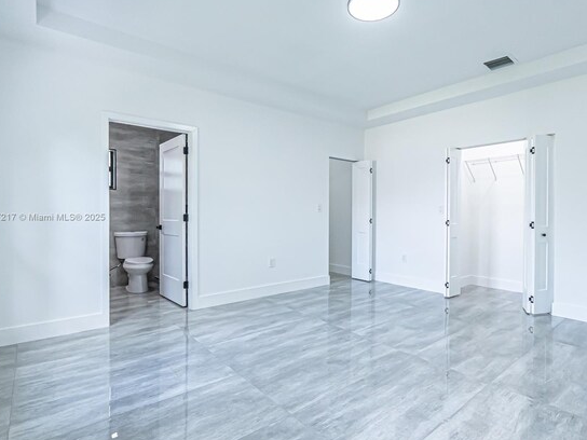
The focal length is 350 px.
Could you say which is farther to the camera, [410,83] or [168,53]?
[410,83]

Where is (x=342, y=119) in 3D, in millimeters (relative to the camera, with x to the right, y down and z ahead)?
(782, -1591, 5404)

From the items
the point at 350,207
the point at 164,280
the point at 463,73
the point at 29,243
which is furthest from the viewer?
the point at 350,207

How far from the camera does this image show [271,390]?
228cm

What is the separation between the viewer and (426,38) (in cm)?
315

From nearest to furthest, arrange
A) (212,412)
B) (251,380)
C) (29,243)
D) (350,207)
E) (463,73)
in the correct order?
(212,412), (251,380), (29,243), (463,73), (350,207)

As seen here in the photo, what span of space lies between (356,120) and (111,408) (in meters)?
4.79

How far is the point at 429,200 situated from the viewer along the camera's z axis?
16.6ft

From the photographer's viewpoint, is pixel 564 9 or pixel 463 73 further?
pixel 463 73

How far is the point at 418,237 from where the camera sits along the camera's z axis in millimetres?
5221

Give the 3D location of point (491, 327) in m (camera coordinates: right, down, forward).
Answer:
(2.05, 1.11, 3.47)

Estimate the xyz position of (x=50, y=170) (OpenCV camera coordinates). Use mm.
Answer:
(-2236, -454, 3314)

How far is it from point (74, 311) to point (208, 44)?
287 cm

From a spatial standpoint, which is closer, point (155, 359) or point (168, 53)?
point (155, 359)

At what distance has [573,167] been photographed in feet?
12.0

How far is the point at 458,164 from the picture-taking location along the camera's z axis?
15.9 feet

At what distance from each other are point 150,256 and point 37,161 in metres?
2.76

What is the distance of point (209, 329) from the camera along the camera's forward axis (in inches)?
137

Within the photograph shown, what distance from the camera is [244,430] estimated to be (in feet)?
6.13

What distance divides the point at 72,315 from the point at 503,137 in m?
5.23

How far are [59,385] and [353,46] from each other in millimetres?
3651

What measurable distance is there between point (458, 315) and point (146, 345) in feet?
10.7

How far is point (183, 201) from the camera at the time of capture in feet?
14.0
